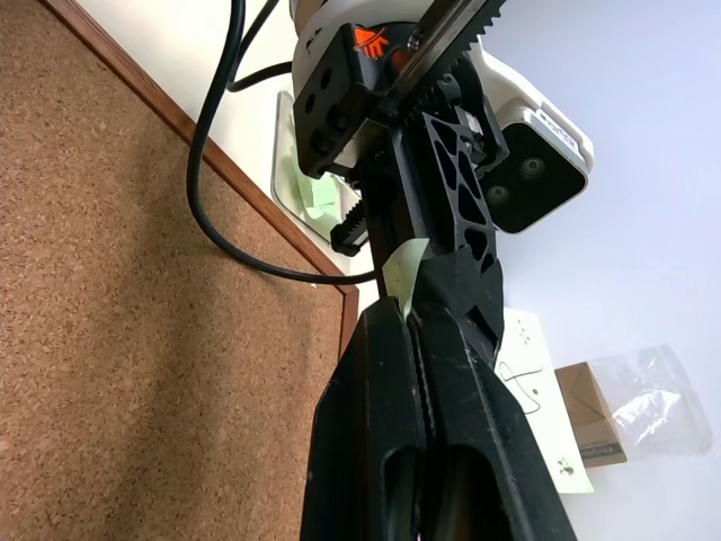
### How much distance separates the camera from the surface at (223, 62)? Tell me briefly.
Looks like 19.6 cm.

### How much distance separates the camera from the surface at (78, 33)? Tell me briefly.
Looks like 20.7 cm.

### How much distance separates the camera from the surface at (282, 462)? Tell me briefly.
Looks like 22.3 cm.

### How much distance separates the camera from the surface at (464, 241)? Tell me briefly.
Looks like 10.5 cm.

### How much distance separates the camera from the surface at (175, 506)? Tell me briefly.
Looks like 16.8 cm.

